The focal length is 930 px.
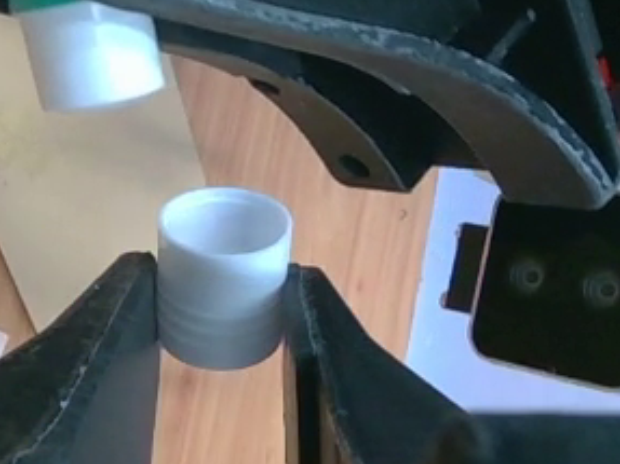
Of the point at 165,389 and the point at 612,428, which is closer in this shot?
the point at 612,428

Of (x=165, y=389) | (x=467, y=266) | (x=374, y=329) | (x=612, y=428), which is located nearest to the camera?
(x=612, y=428)

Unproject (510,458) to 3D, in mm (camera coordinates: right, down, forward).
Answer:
(7, 8, 34)

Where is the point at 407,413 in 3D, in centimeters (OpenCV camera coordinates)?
(0.9, 1.7, 8.7)

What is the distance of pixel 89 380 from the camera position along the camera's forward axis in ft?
0.318

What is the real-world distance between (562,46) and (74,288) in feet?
0.741

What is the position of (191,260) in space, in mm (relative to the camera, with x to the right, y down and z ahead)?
(-17, 4, 130)

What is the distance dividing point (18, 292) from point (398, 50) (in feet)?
0.698

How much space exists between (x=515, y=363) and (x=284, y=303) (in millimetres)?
96

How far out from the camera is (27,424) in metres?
0.085

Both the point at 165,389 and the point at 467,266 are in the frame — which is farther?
the point at 165,389

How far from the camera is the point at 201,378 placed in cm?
42.1

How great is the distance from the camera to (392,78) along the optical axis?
0.152 m

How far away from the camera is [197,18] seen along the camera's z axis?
0.405 ft

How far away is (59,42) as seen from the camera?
0.118 metres

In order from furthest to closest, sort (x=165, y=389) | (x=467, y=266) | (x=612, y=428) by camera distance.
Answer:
1. (x=165, y=389)
2. (x=467, y=266)
3. (x=612, y=428)

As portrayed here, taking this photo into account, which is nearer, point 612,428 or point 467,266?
point 612,428

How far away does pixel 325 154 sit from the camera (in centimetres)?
20.1

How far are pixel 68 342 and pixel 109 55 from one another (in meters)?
0.038

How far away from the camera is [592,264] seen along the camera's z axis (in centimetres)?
20.2

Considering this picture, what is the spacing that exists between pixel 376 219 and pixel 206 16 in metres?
0.457

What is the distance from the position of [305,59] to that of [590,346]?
0.088 meters

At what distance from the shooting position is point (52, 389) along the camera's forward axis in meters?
0.094
